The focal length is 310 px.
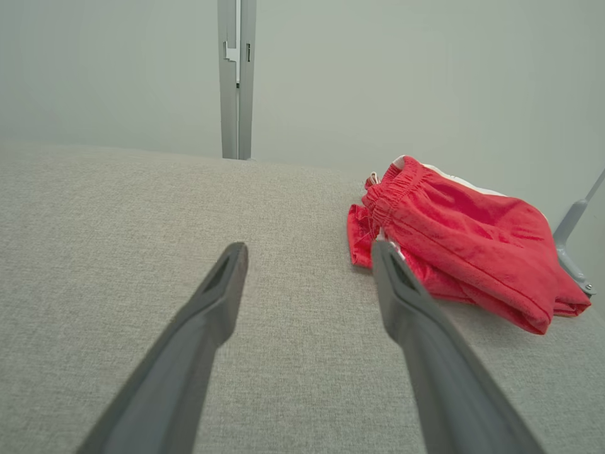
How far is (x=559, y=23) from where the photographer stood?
65.3 cm

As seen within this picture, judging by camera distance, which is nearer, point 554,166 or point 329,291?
point 329,291

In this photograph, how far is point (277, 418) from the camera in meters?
0.18

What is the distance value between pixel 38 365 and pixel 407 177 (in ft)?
0.95

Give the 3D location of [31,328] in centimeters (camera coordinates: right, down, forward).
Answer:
(-17.8, 6.7, 19.5)

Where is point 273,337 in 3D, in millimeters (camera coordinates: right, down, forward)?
(-20, 77, 216)

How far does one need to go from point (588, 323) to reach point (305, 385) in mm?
272

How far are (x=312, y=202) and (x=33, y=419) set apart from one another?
0.30 metres

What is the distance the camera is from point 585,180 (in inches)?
33.75

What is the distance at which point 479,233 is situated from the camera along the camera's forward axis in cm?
27.3

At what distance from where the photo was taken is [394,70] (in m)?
0.70

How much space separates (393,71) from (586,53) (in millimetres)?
446

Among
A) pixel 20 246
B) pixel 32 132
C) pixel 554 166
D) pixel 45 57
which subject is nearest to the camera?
pixel 20 246

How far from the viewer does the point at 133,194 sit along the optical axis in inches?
13.07

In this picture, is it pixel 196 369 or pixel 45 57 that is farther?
pixel 45 57

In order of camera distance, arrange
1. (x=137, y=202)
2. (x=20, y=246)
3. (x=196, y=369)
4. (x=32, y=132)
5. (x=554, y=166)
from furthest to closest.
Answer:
(x=554, y=166)
(x=32, y=132)
(x=137, y=202)
(x=20, y=246)
(x=196, y=369)

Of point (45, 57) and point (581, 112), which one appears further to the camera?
point (581, 112)

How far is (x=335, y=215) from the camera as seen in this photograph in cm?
35.5

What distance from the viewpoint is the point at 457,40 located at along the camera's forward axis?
66.9 centimetres

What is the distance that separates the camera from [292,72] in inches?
27.26

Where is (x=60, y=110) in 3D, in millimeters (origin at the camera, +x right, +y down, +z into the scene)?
(-573, -275, 704)

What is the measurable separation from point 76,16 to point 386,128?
717 mm

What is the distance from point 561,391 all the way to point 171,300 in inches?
11.36
